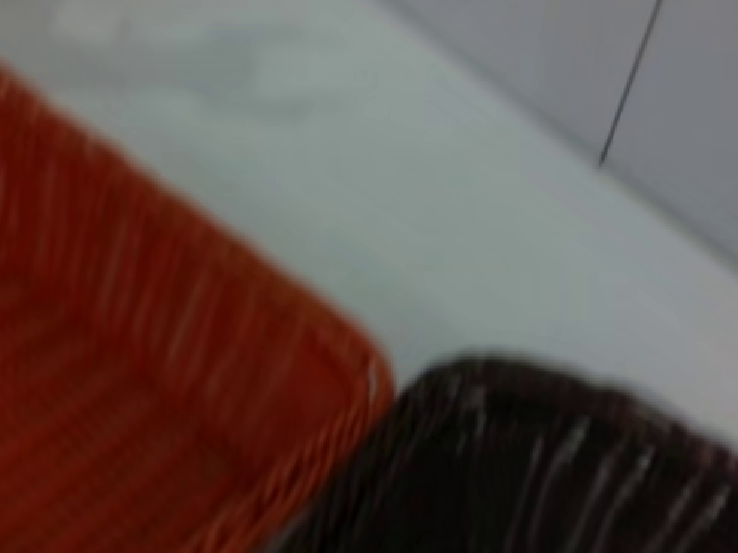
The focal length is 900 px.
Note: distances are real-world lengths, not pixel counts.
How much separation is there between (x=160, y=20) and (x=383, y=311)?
11.02 inches

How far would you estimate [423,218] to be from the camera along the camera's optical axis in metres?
0.483

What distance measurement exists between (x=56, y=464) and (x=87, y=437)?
0.054ft

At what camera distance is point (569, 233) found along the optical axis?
0.487 m

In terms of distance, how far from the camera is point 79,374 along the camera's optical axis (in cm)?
39.6

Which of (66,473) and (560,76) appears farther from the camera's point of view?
(560,76)

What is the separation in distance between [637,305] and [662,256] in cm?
4.2

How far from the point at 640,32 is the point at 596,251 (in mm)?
122

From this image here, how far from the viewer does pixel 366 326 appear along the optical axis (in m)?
0.428

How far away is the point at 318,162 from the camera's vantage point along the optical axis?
0.506 metres

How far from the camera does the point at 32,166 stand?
0.422m

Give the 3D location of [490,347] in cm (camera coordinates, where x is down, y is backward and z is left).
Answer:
(3.3, -42.7, -5.7)

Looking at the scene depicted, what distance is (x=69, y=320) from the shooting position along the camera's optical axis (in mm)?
415

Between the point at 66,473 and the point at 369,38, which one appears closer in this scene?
the point at 66,473

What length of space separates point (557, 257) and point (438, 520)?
0.166m

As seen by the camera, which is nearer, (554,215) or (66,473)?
(66,473)

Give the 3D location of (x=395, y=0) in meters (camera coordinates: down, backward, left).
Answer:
(-0.191, -0.623, -0.018)

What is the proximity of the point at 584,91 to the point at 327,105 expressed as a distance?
0.496ft

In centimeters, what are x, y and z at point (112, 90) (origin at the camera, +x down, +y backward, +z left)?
(-11.1, -53.1, 15.2)

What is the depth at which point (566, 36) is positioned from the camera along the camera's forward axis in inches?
20.79

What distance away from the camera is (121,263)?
1.317 ft
